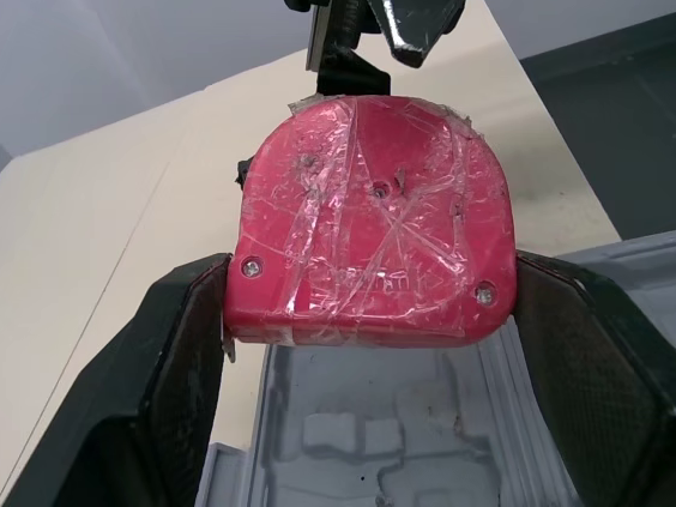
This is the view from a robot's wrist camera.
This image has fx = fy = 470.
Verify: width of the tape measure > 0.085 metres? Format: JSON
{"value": false}
